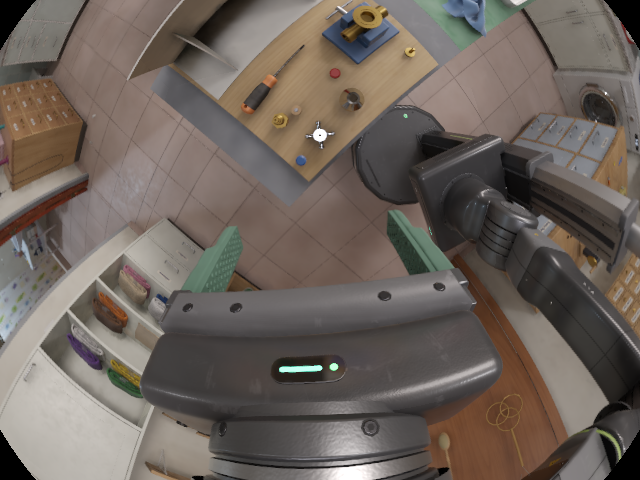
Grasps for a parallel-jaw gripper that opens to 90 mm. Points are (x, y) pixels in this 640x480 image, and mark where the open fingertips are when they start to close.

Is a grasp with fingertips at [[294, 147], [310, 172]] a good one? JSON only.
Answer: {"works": true}

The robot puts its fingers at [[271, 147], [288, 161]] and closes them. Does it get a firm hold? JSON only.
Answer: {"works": false, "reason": "misses"}

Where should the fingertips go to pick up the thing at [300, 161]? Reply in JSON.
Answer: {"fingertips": [[292, 153], [309, 167]]}

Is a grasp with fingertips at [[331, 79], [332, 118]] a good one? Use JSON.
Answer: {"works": false, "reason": "misses"}

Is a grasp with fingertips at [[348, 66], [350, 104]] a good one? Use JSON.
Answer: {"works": false, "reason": "finger_hits_object"}

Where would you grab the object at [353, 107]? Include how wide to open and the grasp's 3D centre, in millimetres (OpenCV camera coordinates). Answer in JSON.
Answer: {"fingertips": [[339, 88], [363, 111]], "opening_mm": 73, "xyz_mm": [68, -300, 412]}

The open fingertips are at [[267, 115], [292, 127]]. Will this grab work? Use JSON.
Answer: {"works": true}

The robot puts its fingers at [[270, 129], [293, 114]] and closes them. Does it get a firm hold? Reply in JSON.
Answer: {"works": true}

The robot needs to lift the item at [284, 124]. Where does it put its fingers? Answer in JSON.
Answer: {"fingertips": [[276, 109], [283, 131]]}

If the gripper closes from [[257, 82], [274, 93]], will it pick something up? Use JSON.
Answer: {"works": true}

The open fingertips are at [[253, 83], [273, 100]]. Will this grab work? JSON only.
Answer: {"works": true}

